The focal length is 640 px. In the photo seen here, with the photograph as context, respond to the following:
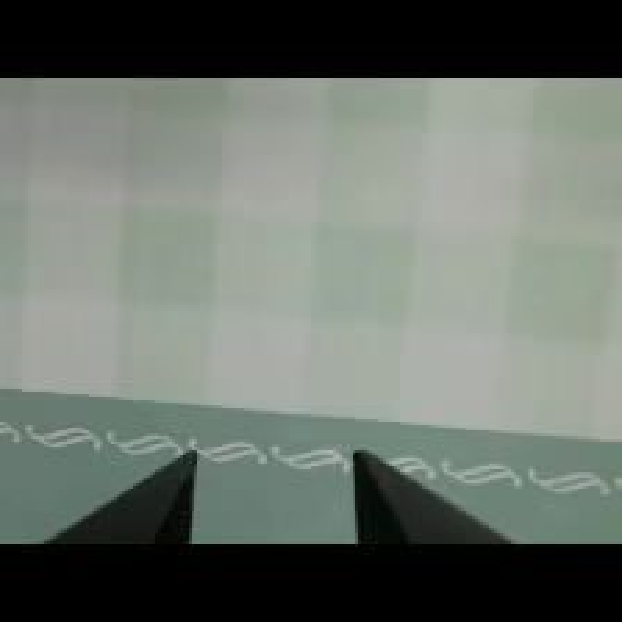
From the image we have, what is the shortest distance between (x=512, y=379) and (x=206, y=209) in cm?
14.6

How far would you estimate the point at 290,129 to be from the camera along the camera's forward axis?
0.261 metres

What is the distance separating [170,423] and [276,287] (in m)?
0.074

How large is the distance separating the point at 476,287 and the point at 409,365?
42mm

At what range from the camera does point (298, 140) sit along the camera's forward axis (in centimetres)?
26.1

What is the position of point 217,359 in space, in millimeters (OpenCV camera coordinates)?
(-22, 6, 271)

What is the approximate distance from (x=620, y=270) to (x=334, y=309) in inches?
4.57

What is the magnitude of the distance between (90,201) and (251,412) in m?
0.112

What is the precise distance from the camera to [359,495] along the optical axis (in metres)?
0.188

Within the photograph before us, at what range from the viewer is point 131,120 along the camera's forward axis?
26.4 cm

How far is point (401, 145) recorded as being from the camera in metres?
0.259

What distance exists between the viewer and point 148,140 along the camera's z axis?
0.264 m

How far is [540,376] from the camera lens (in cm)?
26.4

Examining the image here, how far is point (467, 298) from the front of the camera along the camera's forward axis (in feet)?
0.863

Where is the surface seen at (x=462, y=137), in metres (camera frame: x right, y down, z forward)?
(0.078, -0.084, 0.258)

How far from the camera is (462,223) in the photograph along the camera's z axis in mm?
260

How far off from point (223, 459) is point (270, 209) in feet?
0.356

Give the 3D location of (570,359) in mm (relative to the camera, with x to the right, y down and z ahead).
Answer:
(124, 6, 263)
